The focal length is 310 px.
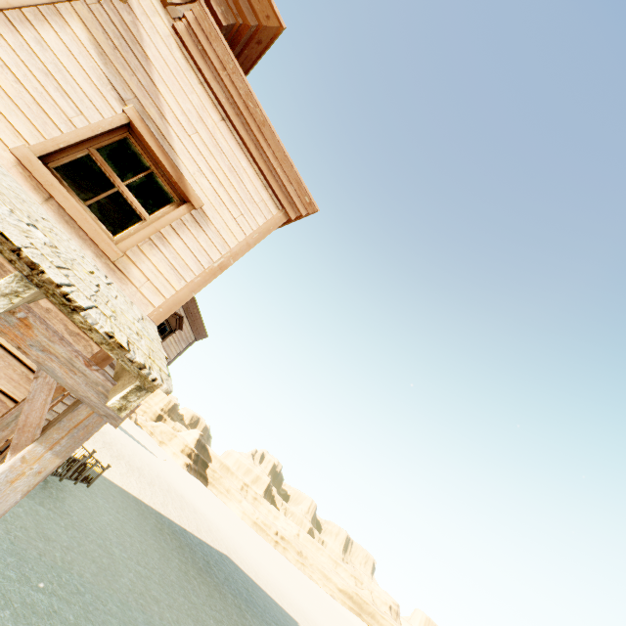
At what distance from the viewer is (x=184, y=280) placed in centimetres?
399

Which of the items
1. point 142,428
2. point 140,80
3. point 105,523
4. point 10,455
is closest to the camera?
point 10,455

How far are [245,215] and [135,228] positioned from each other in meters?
1.50

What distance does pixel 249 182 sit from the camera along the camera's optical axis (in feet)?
15.3

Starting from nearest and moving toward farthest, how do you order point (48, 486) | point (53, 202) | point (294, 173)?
point (53, 202) → point (294, 173) → point (48, 486)

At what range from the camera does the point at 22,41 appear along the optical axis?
3.06 m

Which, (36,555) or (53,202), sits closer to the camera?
(53,202)

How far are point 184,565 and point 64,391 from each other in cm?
1517

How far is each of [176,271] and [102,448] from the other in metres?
25.1

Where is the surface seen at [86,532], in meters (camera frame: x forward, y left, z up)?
(9.31, 6.74, -6.53)

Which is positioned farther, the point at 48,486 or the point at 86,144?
the point at 48,486

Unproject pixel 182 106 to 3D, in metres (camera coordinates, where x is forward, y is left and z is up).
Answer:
(4.05, 1.69, 2.68)

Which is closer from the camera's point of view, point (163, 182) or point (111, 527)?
point (163, 182)

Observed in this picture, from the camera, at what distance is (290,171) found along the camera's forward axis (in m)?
4.95

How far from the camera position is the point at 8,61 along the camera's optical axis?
2.99 m

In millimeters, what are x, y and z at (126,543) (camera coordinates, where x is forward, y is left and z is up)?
(10906, 6493, -8026)

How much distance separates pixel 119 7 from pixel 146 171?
180 cm

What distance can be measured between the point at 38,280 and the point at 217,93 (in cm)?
410

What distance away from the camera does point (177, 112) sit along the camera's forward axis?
4.01m

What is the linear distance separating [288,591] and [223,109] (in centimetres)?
4135

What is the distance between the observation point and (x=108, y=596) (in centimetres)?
735

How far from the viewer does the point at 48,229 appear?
7.77ft

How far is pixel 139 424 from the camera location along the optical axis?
7969cm
